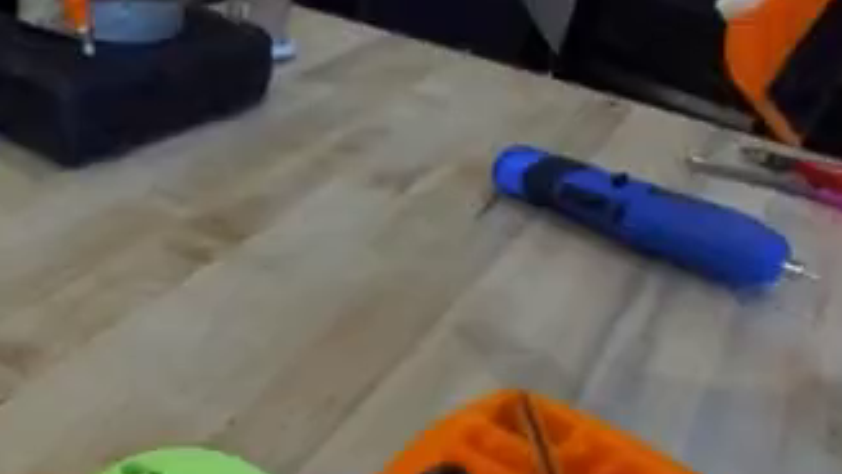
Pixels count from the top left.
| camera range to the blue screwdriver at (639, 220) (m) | 0.633 |
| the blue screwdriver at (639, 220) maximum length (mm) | 208 |
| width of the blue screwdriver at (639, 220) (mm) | 45 |
